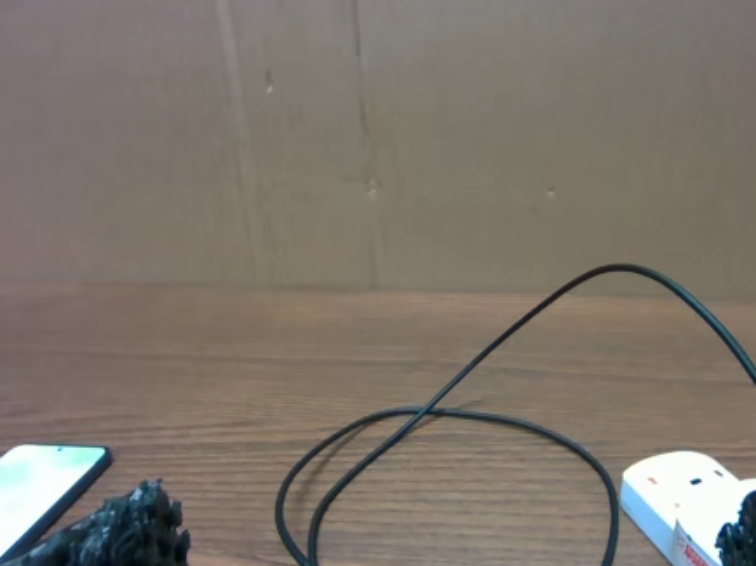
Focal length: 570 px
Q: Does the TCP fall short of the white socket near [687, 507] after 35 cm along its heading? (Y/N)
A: N
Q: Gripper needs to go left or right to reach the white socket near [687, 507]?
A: right
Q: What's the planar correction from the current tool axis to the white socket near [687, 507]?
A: right by 11.9 cm, then down by 14.9 cm
